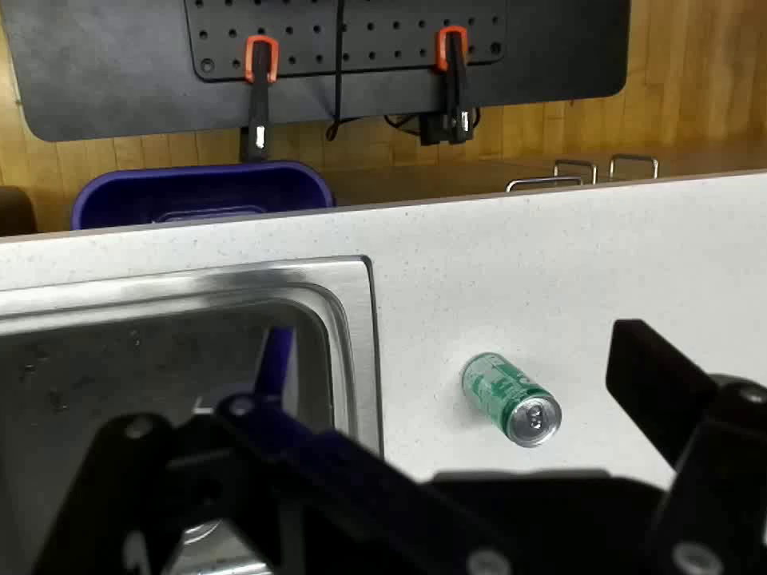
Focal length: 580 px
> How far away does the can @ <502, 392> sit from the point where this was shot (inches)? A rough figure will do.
It's roughly 22 inches from the lens.
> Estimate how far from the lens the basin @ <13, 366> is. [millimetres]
About 636 millimetres from the camera.
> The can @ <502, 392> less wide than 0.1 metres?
Yes
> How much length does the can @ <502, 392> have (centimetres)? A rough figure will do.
It comes to about 11 centimetres.
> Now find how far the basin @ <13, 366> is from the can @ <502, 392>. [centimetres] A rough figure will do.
About 52 centimetres apart.
